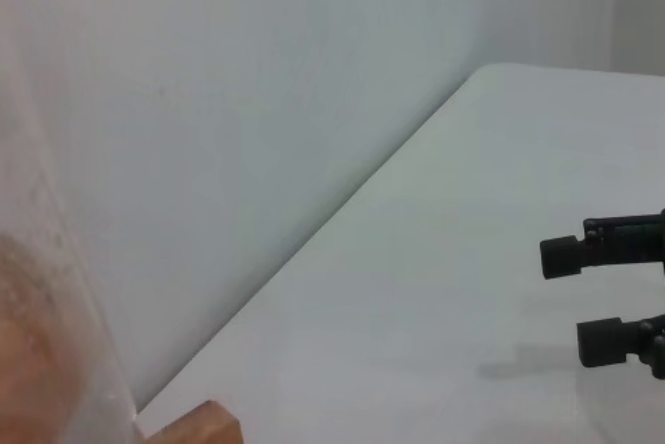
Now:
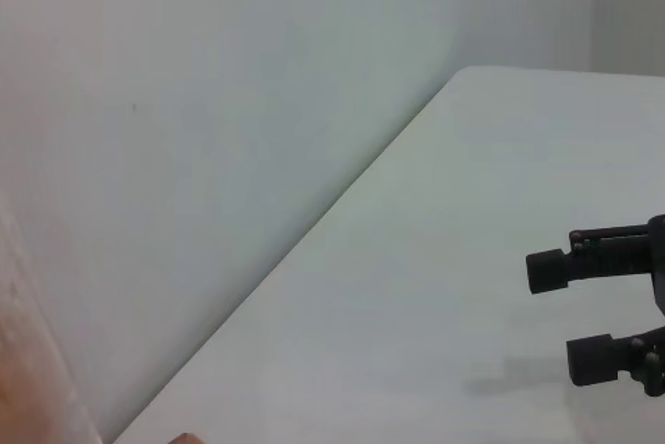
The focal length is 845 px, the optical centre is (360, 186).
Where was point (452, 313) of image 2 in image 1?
[467, 301]
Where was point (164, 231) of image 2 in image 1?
[188, 213]
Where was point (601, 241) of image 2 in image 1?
[615, 229]
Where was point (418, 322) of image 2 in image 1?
[433, 308]
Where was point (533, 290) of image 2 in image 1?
[546, 275]
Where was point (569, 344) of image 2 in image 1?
[579, 326]
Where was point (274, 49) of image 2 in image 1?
[298, 39]
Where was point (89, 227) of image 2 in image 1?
[116, 206]
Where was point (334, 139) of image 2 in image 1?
[354, 130]
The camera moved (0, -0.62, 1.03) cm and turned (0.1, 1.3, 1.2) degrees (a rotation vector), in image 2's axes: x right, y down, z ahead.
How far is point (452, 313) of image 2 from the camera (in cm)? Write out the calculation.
In image 1: (467, 301)
Lens distortion: small
Without the rotation = (467, 301) rotated by (-0.1, -1.3, -1.2) degrees = (450, 300)
Parallax in y = 300 − 313 = -13 px
Pixels from centre = 300 − 186 = 114 px
Depth = (focal length × move down − pixels from centre × move ahead) / parallax = (845 × (-0.62) − 114 × 1.03) / (-13) = (-523.9 − 117.42) / (-13) = -641.32 / (-13) = 49.3 cm
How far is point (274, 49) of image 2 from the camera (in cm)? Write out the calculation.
In image 1: (298, 39)
Lens distortion: small
Without the rotation = (298, 39) rotated by (-0.1, -1.3, -1.2) degrees = (276, 42)
Parallax in y = 42 − 49 = -7 px, too small to triangulate
Estimated depth ≈ 52.3 cm
